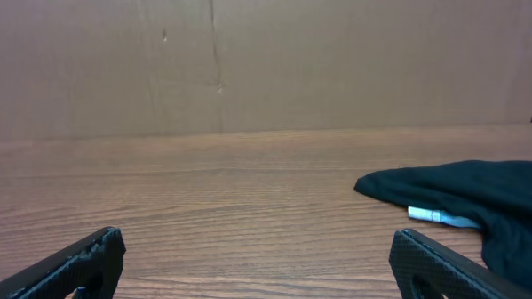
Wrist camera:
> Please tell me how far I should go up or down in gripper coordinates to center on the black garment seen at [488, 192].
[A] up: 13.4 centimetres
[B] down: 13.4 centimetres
B
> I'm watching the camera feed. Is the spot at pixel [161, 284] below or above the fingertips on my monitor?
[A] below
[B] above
A
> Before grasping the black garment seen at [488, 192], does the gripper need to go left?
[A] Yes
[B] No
B
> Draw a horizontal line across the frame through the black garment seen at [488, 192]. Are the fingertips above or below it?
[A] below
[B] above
A
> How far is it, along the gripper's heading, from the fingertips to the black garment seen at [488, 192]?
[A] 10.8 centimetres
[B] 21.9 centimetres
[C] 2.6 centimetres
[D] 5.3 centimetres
B
